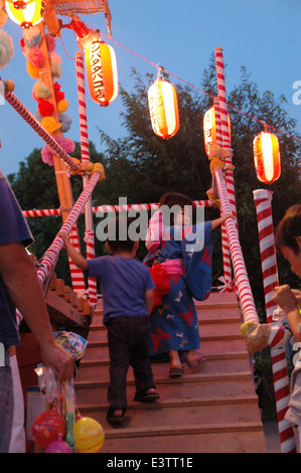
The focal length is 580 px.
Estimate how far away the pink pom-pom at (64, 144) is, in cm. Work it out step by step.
Edge pixels: (56, 135), (72, 153)
Real span: about 27.0 cm
Apparent span = sqrt((72 - 56)^2 + (153 - 135)^2) = 24 px
Distance from the camera = focal length * real span / apparent span = 580 * 27.0 / 24 = 652.5 cm
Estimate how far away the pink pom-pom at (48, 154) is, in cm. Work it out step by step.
Edge pixels: (47, 145), (47, 164)
Real span: about 22.9 cm
Apparent span = 164 - 145 = 19 px
Distance from the camera = focal length * real span / apparent span = 580 * 22.9 / 19 = 699.1 cm
